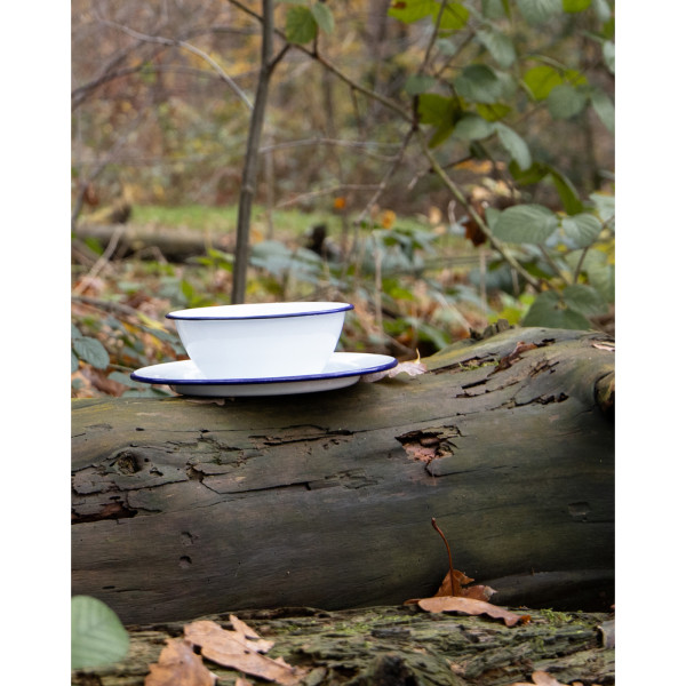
Q: I need the length of the white enamel plate at (268,387). Round it. Write numbers in words.
A: twenty-two centimetres
Q: What's the depth to the white enamel bowl at (261,338)? Round it. Write numbers in words.
A: one hundred centimetres
Q: Estimate depth: the white enamel plate at (268,387). Round it. Write numbers in words.
A: one hundred one centimetres
